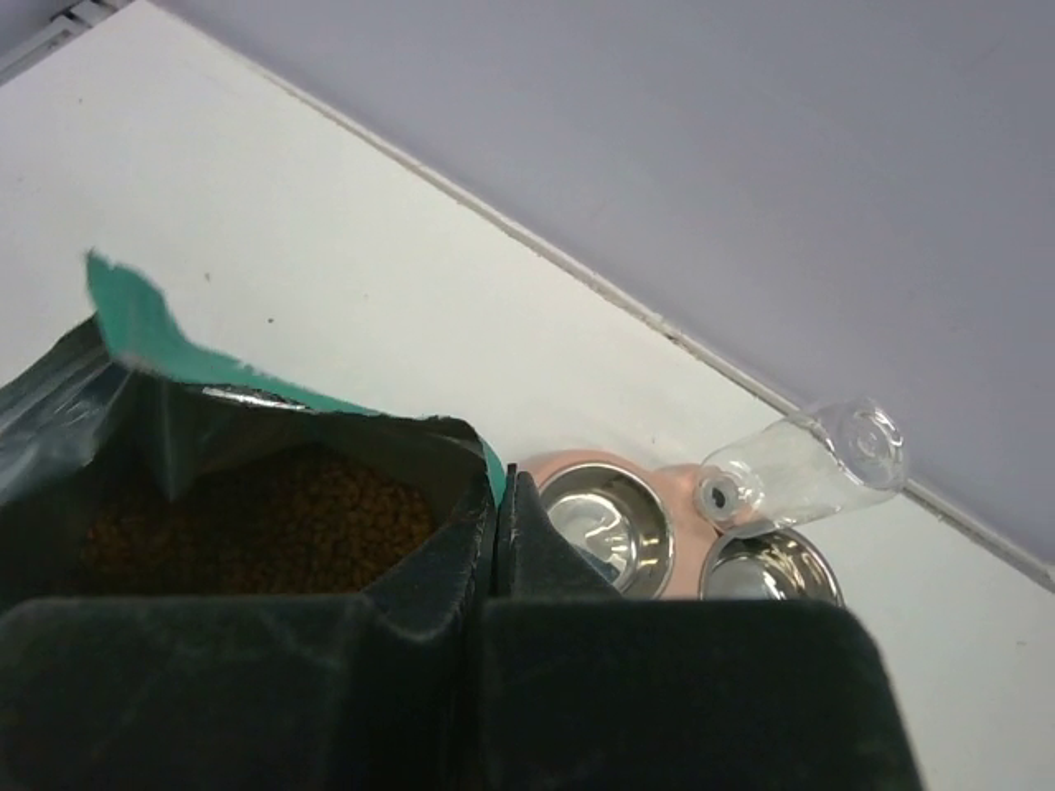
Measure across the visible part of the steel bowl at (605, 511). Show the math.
Actual size: about 11.1 cm
Edges: (562, 469), (669, 572)
Apparent size = sqrt((669 - 562)^2 + (572 - 469)^2) = 149 px
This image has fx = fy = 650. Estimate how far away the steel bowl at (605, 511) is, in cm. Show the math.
Depth = focal length * actual size / apparent size = 650 * 11.1 / 149 = 48.4 cm
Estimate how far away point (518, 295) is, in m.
0.597
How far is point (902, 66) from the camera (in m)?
0.381
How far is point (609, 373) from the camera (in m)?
0.597
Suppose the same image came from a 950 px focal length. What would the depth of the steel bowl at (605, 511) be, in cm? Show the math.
Depth = focal length * actual size / apparent size = 950 * 11.1 / 149 = 70.8 cm
